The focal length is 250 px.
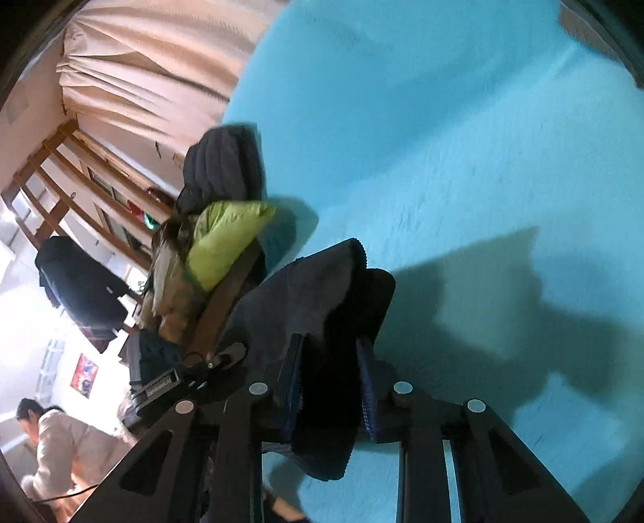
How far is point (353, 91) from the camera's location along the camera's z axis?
0.405m

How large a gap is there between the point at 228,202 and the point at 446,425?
2.723ft

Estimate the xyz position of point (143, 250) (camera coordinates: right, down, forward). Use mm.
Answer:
(-1327, -185, 1418)

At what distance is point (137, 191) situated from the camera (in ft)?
4.306

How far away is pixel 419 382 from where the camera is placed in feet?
0.526

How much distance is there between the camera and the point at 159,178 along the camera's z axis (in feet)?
4.669

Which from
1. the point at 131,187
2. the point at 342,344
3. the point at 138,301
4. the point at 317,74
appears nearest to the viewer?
the point at 342,344

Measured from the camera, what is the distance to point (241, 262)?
0.821 meters

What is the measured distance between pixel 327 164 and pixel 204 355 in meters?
0.655

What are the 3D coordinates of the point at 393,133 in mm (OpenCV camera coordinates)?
(135, -294, 437)

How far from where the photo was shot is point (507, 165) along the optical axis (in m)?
0.195

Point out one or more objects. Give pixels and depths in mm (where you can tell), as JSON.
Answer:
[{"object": "blanket", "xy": [503, 161], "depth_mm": 203}, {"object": "lime-green pillow", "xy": [226, 241], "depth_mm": 680}, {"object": "person", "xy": [52, 443]}]

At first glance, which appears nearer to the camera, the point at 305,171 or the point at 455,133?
the point at 455,133

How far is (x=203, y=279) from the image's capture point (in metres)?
0.677

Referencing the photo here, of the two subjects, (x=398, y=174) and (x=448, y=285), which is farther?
(x=398, y=174)

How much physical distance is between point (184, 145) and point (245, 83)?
0.826 metres

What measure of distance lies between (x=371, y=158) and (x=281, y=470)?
57.7 centimetres

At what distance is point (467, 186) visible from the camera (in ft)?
0.786
